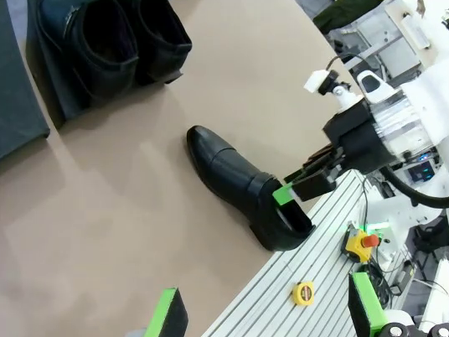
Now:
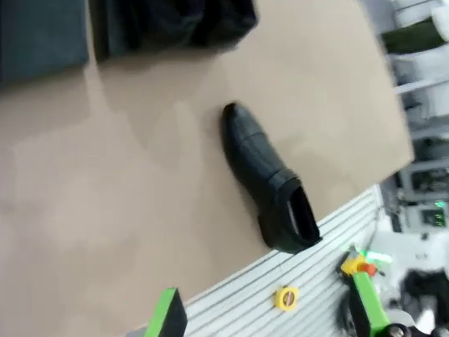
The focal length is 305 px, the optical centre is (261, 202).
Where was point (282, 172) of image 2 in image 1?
[258, 177]
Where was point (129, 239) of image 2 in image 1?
[137, 283]
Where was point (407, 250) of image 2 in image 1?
[404, 211]
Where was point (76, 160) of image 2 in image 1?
[66, 226]
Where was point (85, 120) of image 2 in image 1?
[63, 186]
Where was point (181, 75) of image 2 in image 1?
[137, 118]
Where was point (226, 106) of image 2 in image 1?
[188, 131]
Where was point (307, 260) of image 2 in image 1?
[311, 251]
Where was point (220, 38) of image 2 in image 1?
[162, 72]
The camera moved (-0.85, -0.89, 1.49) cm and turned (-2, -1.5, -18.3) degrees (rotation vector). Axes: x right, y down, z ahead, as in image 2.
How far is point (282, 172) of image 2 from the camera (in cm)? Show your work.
Same point in image 1: (258, 177)
Lens distortion: small
With the camera's turn undone = (258, 177) rotated by (2, 1.5, 18.3) degrees = (276, 168)
Disparity in x = 276 − 282 = -6 px, too small to triangulate
Estimated depth ≈ 47.2 cm
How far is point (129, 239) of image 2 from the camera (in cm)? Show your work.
Same point in image 1: (137, 283)
Lens distortion: too large to triangulate
Estimated depth ≈ 39.5 cm
